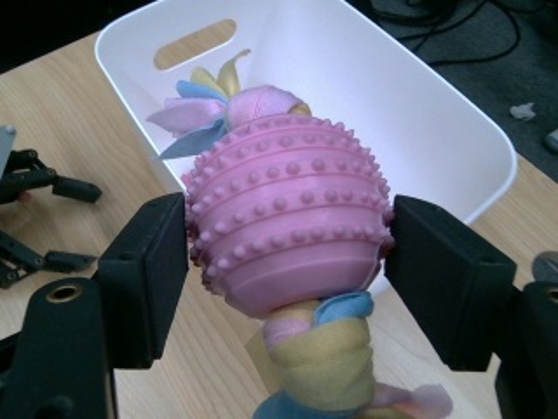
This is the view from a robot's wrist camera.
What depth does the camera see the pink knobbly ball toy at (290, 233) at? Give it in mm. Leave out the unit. 77
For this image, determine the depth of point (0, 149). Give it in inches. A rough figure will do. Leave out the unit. 10
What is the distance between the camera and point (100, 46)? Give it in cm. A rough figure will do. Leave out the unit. 26
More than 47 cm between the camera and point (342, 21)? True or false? false
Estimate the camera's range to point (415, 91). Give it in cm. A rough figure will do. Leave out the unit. 28
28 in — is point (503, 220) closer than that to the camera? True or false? true
